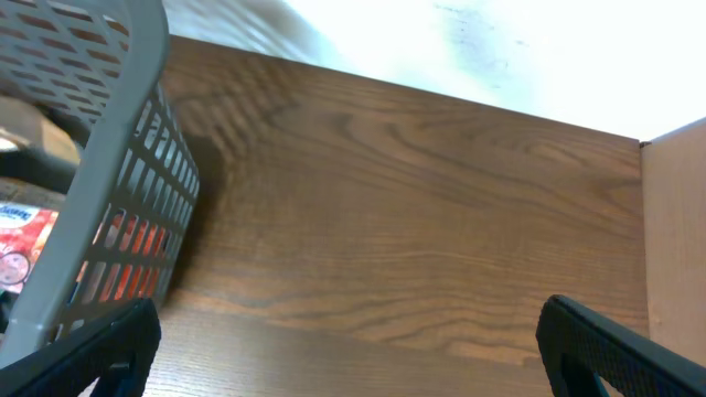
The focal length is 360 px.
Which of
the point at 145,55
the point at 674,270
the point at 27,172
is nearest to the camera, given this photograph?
the point at 145,55

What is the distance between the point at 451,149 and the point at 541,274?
20.4 cm

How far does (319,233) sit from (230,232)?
0.363ft

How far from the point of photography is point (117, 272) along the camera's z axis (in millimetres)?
254

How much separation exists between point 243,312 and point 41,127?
299 mm

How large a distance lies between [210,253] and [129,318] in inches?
14.66

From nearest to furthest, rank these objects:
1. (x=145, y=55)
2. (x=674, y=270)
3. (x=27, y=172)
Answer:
(x=145, y=55) → (x=27, y=172) → (x=674, y=270)

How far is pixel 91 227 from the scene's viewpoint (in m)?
0.168

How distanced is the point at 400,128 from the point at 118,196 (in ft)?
1.207

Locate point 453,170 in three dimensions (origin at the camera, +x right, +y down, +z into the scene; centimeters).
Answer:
(14.4, -3.7, 49.6)

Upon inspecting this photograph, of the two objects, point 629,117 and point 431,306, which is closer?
point 431,306

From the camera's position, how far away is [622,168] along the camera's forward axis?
1.719 feet

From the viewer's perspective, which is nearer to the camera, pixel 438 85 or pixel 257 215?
pixel 257 215

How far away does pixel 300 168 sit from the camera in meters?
0.474

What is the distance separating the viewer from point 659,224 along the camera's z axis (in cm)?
48.8

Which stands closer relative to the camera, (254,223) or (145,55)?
(145,55)

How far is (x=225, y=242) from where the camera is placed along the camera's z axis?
17.34 inches

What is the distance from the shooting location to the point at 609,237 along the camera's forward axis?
495 mm

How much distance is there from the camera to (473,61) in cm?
44.7

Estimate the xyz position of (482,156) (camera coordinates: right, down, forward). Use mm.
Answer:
(188, -58, 505)

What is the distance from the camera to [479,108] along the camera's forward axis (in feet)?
1.721

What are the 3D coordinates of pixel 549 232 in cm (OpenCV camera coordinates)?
(27.4, 4.8, 48.8)

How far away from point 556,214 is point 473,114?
0.598 ft
